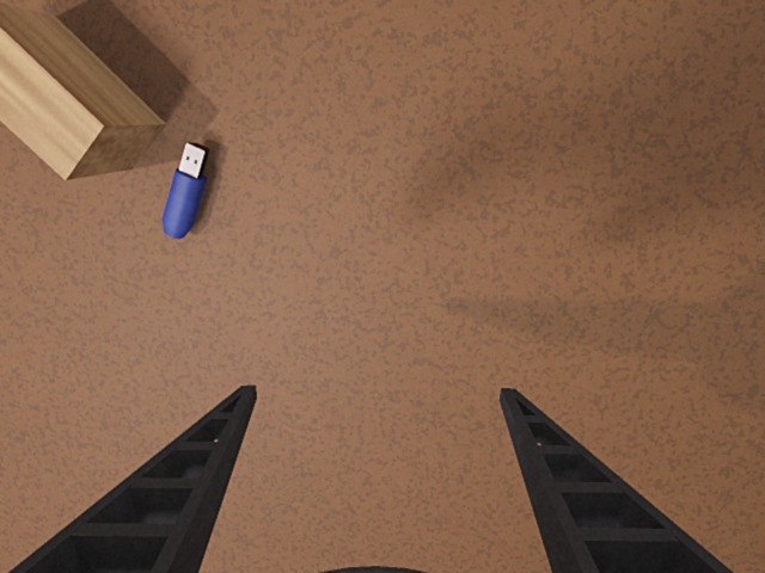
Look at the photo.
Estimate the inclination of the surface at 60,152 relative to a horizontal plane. roughly 0 deg
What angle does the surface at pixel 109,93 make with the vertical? roughly 0 deg
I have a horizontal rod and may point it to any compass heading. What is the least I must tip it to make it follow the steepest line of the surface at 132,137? roughly 90 deg
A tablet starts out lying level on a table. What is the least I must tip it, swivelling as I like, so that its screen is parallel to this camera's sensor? roughly 20 deg
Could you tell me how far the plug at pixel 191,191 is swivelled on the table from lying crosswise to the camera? roughly 66 deg
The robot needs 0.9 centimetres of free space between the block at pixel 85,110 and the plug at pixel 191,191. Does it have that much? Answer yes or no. yes
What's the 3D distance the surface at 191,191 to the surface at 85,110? roughly 4.7 centimetres
